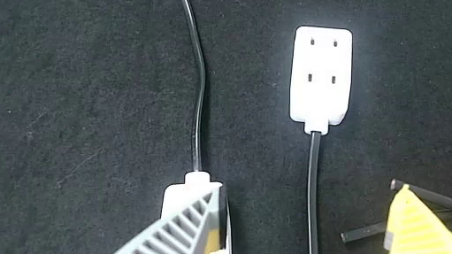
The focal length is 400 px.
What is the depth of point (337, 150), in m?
0.204
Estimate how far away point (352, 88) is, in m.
0.217
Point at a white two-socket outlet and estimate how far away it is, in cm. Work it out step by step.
Position in the image: (321, 71)
Edge pixels: (317, 130), (325, 28)
Size in the image = √((325 − 317)² + (130 − 28)²) = 102 px
True size ≈ 5.3 cm
Depth = focal length × true size ÷ size in the image = 400 × 5.3 ÷ 102 = 20.8 cm
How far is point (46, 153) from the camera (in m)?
0.202
